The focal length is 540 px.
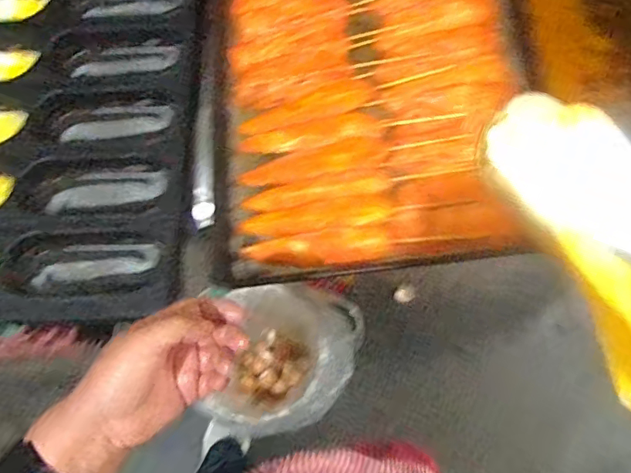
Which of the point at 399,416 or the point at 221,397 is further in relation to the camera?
the point at 399,416

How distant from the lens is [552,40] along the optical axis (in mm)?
723

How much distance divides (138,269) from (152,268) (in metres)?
0.017

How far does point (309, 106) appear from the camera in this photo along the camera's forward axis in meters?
0.687

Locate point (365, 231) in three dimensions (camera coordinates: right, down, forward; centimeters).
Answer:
(5.9, -0.7, 62.8)

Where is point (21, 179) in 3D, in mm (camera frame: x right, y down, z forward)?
(-361, -73, 676)

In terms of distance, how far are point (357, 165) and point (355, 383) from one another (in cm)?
83.0

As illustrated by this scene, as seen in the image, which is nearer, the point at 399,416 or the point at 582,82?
the point at 582,82

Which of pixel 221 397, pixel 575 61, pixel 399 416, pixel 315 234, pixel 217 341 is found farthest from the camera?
pixel 399 416

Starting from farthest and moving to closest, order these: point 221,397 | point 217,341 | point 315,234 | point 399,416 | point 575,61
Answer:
point 399,416 → point 221,397 → point 575,61 → point 315,234 → point 217,341

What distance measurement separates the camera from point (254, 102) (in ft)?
2.286

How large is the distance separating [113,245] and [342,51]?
385mm

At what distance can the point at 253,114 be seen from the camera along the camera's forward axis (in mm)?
692

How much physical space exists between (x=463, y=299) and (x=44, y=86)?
1031 millimetres

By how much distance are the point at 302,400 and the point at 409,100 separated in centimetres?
65.6

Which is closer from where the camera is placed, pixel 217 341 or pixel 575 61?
pixel 217 341

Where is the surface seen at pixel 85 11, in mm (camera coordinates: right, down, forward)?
(-331, -325, 764)

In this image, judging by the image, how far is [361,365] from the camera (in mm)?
1355

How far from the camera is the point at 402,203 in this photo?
623 mm

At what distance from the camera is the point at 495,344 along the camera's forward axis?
1.330m

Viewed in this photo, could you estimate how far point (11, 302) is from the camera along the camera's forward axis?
656mm

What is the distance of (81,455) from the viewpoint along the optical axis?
37.7 cm

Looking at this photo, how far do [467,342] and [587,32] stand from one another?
830mm
